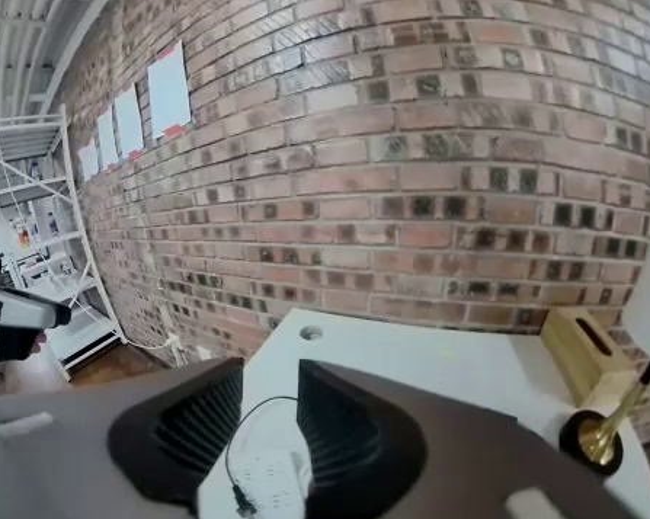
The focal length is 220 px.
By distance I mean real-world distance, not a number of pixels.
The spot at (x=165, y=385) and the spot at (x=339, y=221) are 49 centimetres apart.
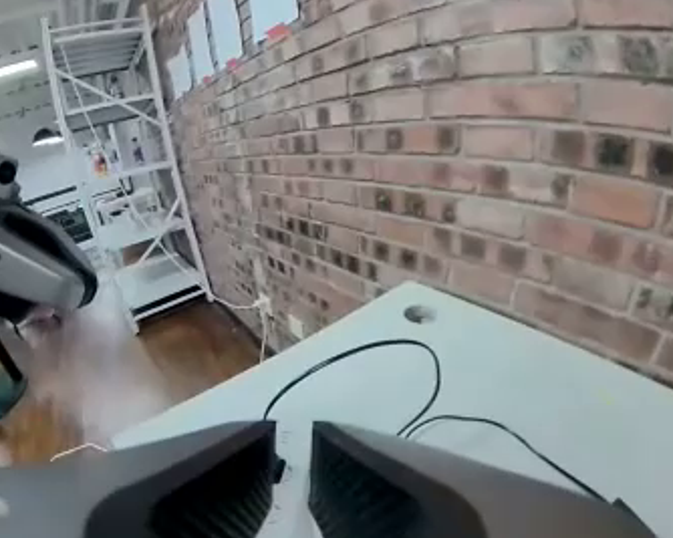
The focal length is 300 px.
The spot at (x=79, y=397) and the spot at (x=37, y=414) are 29 centimetres apart.
